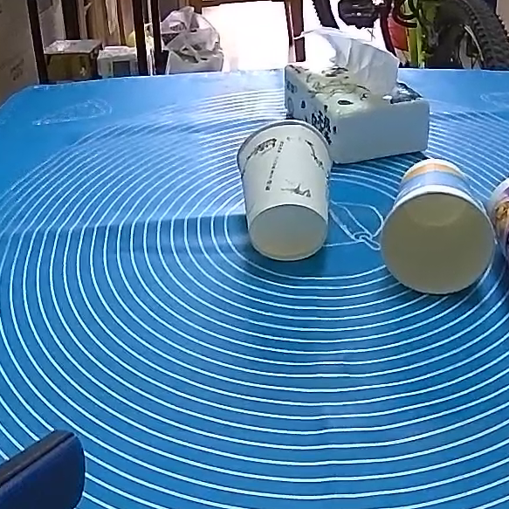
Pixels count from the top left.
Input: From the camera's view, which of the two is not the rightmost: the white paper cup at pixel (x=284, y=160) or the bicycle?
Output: The white paper cup
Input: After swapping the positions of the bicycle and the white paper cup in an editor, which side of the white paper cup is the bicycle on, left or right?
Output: Left
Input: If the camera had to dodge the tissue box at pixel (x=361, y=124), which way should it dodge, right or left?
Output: Left
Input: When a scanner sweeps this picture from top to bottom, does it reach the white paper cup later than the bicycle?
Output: Yes
